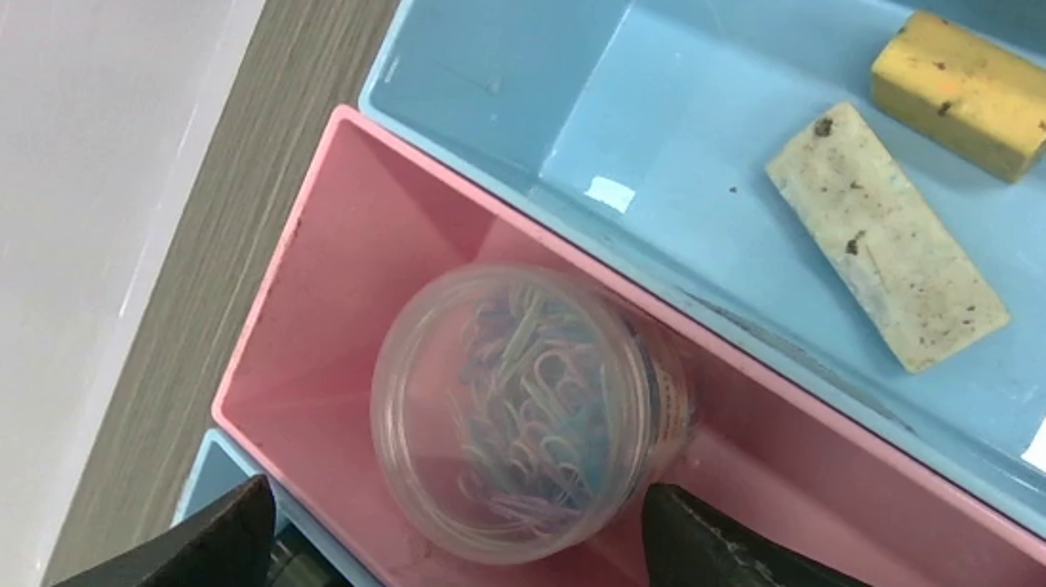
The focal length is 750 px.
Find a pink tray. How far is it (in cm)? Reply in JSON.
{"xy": [768, 515], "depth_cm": 17.3}
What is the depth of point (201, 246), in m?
0.277
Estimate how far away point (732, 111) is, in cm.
17.5
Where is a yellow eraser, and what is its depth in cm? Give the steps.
Pixel: (976, 90)
Edges: (941, 146), (997, 46)
Apparent size = sqrt((997 - 941)**2 + (146 - 46)**2) = 115 px
Physical size ~ 2.1 cm
Depth = focal length * physical size / apparent size = 750 * 2.1 / 115 = 13.7 cm
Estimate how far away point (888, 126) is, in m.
0.158
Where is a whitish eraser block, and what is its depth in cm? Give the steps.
Pixel: (883, 233)
Edges: (800, 130), (963, 348)
Apparent size = sqrt((963 - 800)**2 + (348 - 130)**2) = 272 px
Physical size ~ 5.4 cm
Depth = focal length * physical size / apparent size = 750 * 5.4 / 272 = 14.9 cm
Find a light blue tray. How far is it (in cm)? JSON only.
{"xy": [732, 58], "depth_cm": 17.5}
